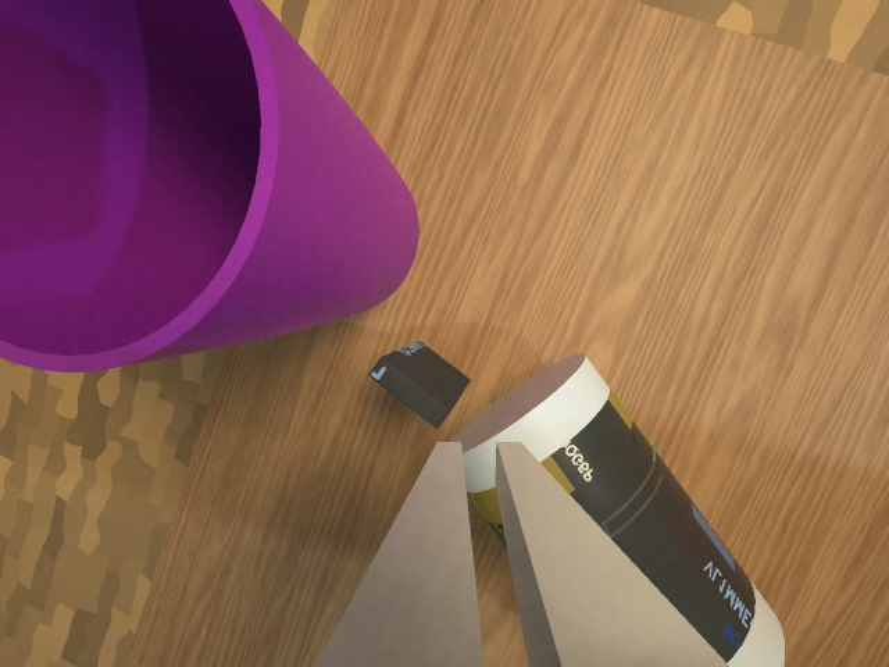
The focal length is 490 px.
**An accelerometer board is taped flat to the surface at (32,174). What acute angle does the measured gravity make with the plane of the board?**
Approx. 1°

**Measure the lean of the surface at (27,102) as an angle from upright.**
Approx. 1°

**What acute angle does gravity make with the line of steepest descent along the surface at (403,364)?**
Approx. 0°

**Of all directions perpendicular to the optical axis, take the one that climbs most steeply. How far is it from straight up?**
Approx. 80°

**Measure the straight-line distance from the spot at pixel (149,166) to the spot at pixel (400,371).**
Approx. 11.1 cm

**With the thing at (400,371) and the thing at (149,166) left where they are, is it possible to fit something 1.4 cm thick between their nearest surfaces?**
Yes

